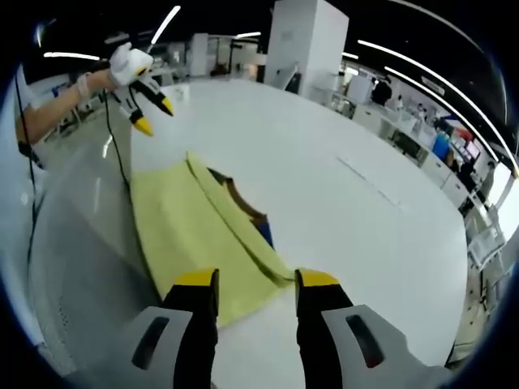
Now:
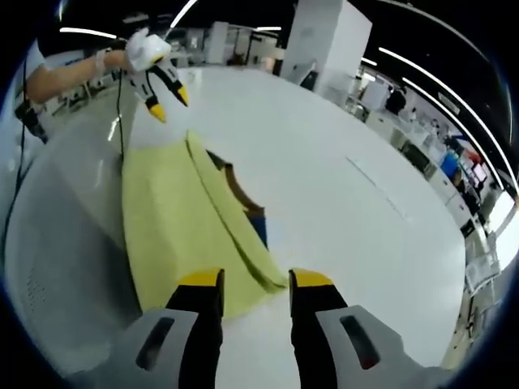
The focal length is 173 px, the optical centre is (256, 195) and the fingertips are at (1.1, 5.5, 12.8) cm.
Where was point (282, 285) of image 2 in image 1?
[291, 280]
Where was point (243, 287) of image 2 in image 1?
[256, 286]
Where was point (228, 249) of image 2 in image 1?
[240, 255]
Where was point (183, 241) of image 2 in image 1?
[200, 252]
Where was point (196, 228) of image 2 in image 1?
[210, 240]
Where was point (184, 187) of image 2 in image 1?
[192, 205]
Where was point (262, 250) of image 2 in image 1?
[270, 253]
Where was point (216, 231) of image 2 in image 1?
[227, 241]
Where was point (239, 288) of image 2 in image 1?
[255, 287]
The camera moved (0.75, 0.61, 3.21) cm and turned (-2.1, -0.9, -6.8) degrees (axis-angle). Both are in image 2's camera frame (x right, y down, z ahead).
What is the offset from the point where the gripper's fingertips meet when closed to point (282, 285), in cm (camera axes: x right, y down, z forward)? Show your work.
Match in image 1: (291, 280)
Lens distortion: small
Without the rotation = (291, 280) rotated by (2.1, 0.9, 6.8) degrees = (283, 276)
Parallax in y = 276 − 285 = -9 px, too small to triangulate
Depth by eye ≈ 18.7 cm
Right of the camera ≈ 3.1 cm
Down from the camera ≈ 10.9 cm
From the fingertips = (right, down, depth) − fingertips = (3.1, 10.9, 18.7) − (1.1, 5.5, 12.8) = (2.0, 5.4, 5.9) cm
If I closed now, would that point be between the fingertips? no
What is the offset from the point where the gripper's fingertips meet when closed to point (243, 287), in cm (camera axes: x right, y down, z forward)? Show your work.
Match in image 1: (256, 286)
Lens distortion: small
Without the rotation = (256, 286) rotated by (2.1, 0.9, 6.8) degrees = (248, 278)
Parallax in y = 278 − 287 = -9 px, too small to triangulate
Depth by eye ≈ 18.3 cm
Right of the camera ≈ -1.5 cm
Down from the camera ≈ 10.8 cm
From the fingertips = (right, down, depth) − fingertips = (-1.5, 10.8, 18.3) − (1.1, 5.5, 12.8) = (-2.6, 5.3, 5.5) cm
If I closed now, would that point be between the fingertips? no
